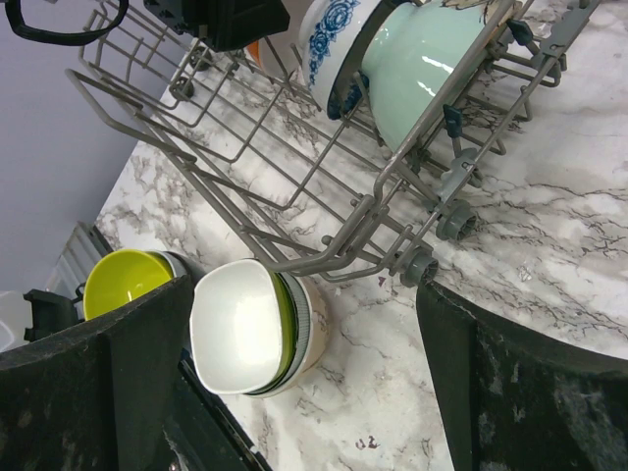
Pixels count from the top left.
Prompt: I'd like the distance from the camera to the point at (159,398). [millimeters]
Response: 119

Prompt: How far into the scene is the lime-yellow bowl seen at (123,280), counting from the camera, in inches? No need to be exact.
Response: 17

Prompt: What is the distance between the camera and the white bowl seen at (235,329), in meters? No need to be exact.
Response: 0.35

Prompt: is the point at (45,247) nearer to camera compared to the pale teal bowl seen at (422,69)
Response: nope

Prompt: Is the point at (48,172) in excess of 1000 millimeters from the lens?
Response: nope

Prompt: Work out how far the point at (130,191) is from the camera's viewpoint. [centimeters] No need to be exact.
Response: 63

